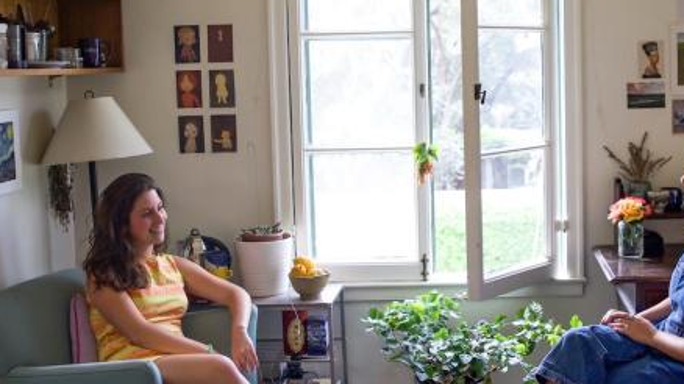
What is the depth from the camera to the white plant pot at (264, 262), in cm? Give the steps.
Edge pixels: (264, 236), (264, 298)
Actual span parallel to the image plane ≈ 22.7 cm
Span in pixels = 298 − 236 = 62 px
Focal length ≈ 930 px
Distance from the camera = focal length × actual span ÷ span in pixels = 930 × 22.7 ÷ 62 = 340.5 cm
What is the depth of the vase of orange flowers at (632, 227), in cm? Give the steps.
Edge pixels: (632, 195), (622, 257)
Actual span parallel to the image plane ≈ 22.4 cm
Span in pixels = √((632 − 622)² + (257 − 195)²) = 63 px
Distance from the camera = focal length × actual span ÷ span in pixels = 930 × 22.4 ÷ 63 = 330.7 cm
